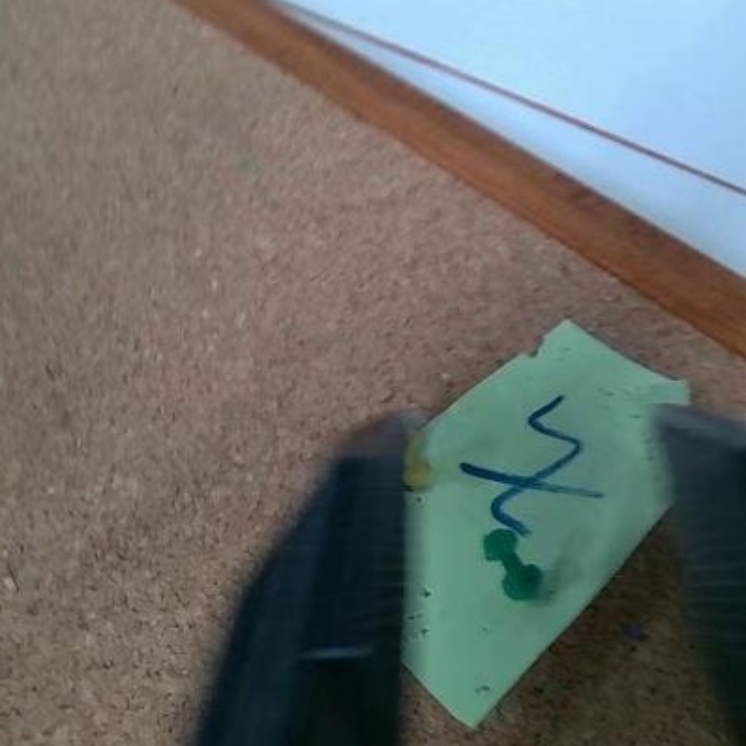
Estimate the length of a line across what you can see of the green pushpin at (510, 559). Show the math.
Real size ≈ 1.5 cm
Edges: (495, 531), (533, 600)
Apparent size = √((533 - 495)² + (600 - 531)²) = 79 px
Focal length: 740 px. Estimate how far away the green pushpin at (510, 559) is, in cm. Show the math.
Depth = focal length × real size / apparent size = 740 × 1.5 / 79 = 14.1 cm
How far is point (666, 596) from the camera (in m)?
0.134
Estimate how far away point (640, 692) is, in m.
0.126
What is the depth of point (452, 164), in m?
0.196
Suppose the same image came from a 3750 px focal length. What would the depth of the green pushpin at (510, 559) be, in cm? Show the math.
Depth = focal length × real size / apparent size = 3750 × 1.5 / 79 = 71.2 cm
